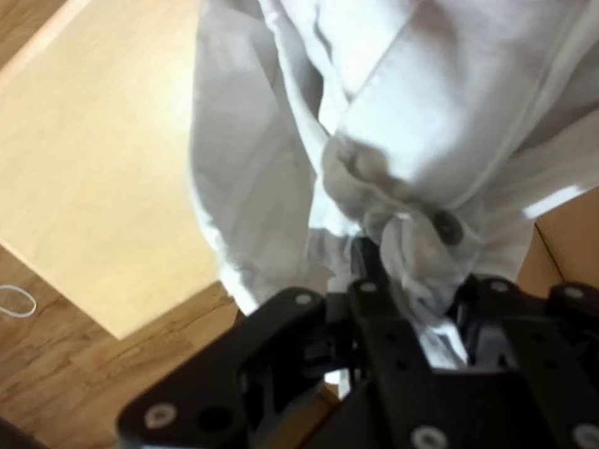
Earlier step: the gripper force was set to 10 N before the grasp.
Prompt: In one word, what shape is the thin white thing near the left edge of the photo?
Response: Loop

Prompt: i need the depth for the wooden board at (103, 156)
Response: 77.9 cm.

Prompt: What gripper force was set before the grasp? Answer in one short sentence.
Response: The gripper force was set to 10 N.

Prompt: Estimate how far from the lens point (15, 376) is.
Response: 176.8 cm.

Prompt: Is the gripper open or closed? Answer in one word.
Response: Closed

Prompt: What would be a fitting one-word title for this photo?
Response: Fabric

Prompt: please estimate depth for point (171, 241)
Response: 85.1 cm.

